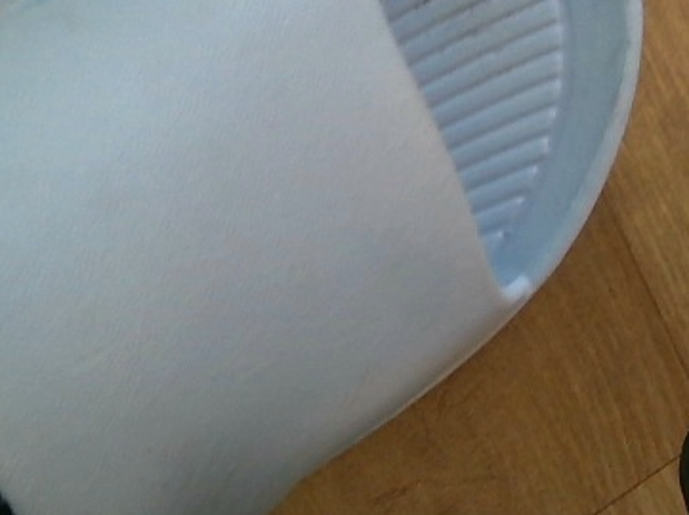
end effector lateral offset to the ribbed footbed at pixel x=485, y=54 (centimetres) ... right by 2.4
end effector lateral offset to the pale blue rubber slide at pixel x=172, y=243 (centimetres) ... left by 2.3
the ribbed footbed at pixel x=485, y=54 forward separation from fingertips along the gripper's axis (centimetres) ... 6.0
